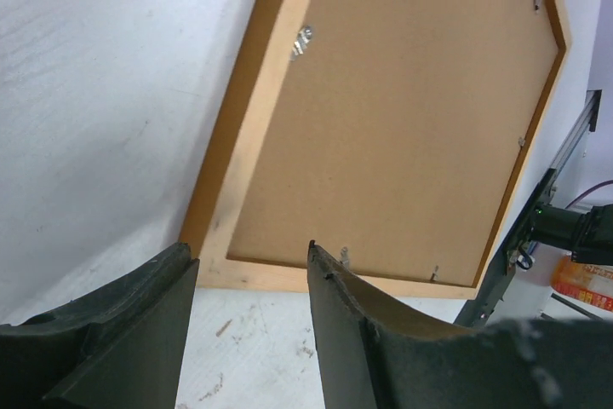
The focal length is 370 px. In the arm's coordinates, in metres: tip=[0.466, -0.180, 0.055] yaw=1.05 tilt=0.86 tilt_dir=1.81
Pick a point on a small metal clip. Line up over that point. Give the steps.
Small metal clip: at (304, 37)
Where the gripper would land: (212, 231)
Offset right in the image: about 0.061 m
Offset up in the image: about 0.086 m
Image right, in the arm's axes = (cos(yaw), sin(yaw)) = (cos(1.05), sin(1.05)) = (0.498, 0.867)
Image up, in the arm's axes = (-sin(yaw), cos(yaw)) = (-0.867, 0.498)
Move = offset right * image right + offset up * image up = 0.061 * (0.498, 0.867) + 0.086 * (-0.867, 0.498) = (-0.044, 0.096) m
Goal = tip + move = (0.466, -0.180) + (-0.044, 0.096) = (0.422, -0.084) m
Distance to move = sqrt((-0.044)^2 + 0.096^2) = 0.106 m
Lined up to begin with (within 0.02 m)? 0.106 >= 0.02, so no
